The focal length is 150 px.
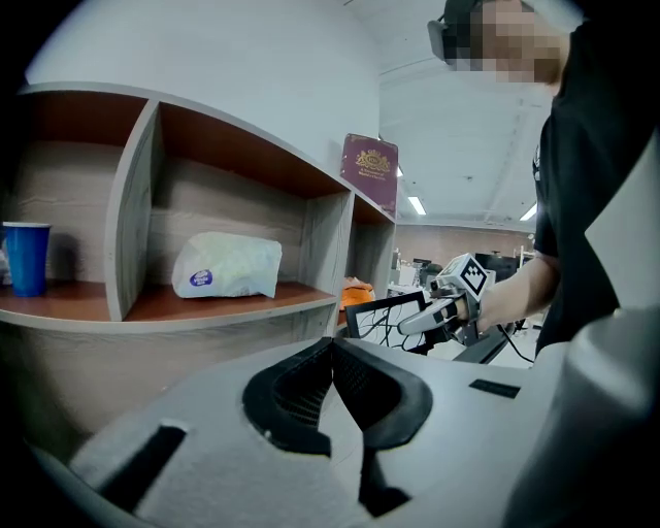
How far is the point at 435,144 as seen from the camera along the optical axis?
178.1cm

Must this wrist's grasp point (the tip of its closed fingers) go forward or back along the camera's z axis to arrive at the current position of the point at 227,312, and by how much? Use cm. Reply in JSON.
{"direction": "forward", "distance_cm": 4.2}

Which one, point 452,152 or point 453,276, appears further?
point 452,152

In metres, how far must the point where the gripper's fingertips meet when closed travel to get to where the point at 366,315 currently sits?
0.153

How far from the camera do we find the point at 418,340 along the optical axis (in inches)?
9.46

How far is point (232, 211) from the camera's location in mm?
250

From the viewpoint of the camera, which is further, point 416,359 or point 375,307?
point 375,307

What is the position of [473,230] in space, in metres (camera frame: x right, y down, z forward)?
(4.337, -0.935, 3.642)

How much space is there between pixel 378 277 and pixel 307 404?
47.2 cm

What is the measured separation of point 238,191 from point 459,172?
3.654 m

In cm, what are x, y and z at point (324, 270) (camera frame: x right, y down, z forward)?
(-1.0, 1.9, 31.9)

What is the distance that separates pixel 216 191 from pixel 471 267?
46.7 centimetres

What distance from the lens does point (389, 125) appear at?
1663mm

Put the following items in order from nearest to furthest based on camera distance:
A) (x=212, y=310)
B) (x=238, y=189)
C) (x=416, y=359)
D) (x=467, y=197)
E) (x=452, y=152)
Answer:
(x=416, y=359)
(x=212, y=310)
(x=238, y=189)
(x=452, y=152)
(x=467, y=197)

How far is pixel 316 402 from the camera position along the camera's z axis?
7.6 centimetres

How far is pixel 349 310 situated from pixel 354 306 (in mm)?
11

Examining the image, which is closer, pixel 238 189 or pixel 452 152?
pixel 238 189

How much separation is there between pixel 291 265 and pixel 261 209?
141 millimetres

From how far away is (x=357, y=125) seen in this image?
1.573 ft

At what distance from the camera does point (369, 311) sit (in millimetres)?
250

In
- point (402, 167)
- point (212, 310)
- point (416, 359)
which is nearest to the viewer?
point (416, 359)

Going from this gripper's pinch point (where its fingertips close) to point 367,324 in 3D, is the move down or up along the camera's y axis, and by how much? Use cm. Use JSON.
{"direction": "down", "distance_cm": 5.1}

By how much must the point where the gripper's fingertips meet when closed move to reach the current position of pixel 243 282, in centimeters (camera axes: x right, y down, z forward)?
(-11.8, -2.7, 7.6)

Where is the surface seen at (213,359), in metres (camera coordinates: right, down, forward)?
(-0.233, 0.198, 0.242)

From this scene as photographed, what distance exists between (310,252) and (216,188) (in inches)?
8.88

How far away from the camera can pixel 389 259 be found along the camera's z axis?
486 mm

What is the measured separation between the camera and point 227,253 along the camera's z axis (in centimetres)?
16.7
